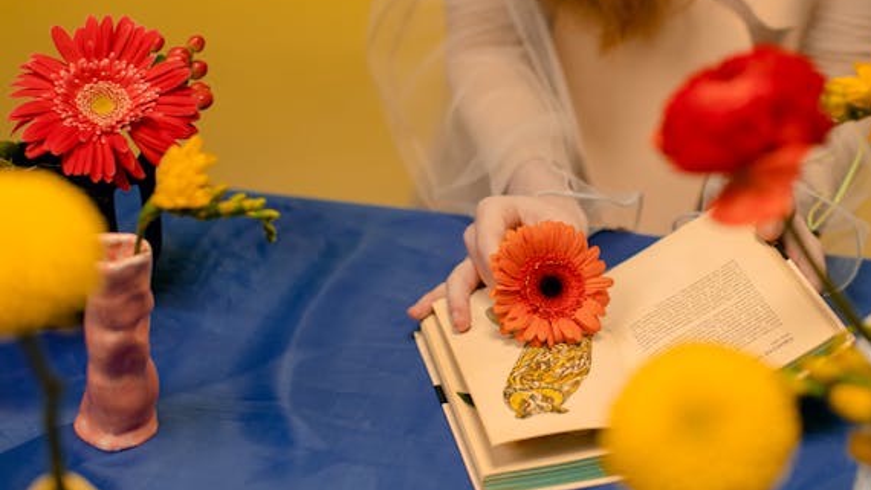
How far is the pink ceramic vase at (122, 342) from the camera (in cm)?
77.6
